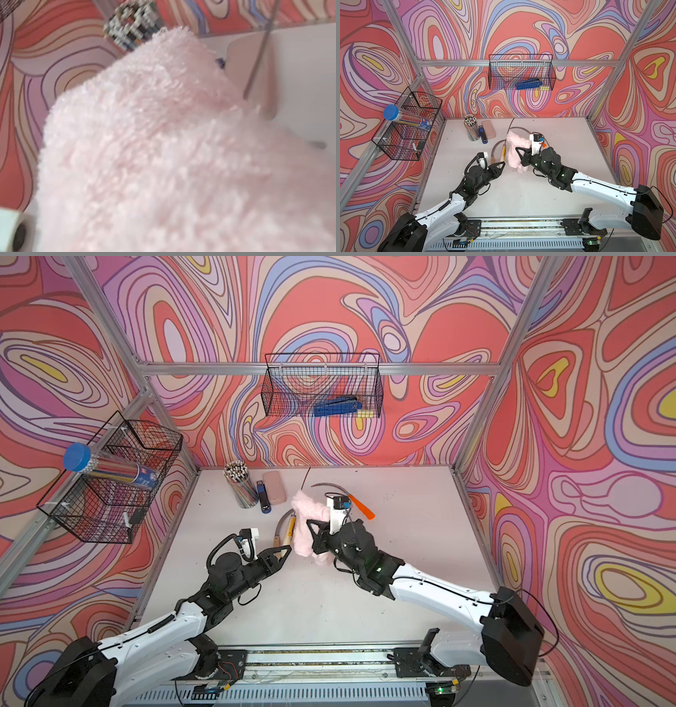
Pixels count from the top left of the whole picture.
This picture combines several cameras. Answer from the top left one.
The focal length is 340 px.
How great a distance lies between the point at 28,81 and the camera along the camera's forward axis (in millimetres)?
670

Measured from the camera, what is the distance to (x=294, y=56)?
524 mm

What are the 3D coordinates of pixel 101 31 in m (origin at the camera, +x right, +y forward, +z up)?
(-0.166, 0.792, 0.216)

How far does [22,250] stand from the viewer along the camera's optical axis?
23.4cm

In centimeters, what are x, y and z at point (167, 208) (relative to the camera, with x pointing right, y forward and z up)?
(0.0, 5.3, -1.2)

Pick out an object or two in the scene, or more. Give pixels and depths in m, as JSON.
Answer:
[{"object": "pale pink fluffy rag", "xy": [225, 217], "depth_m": 0.050}]

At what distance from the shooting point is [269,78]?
48.3 centimetres

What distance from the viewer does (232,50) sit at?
1.830 feet

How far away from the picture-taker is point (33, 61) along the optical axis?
672mm

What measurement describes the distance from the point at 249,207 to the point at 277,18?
2.052 feet

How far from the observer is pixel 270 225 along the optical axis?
0.161ft

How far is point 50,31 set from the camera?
0.695m

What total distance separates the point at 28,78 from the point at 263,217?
0.699 m
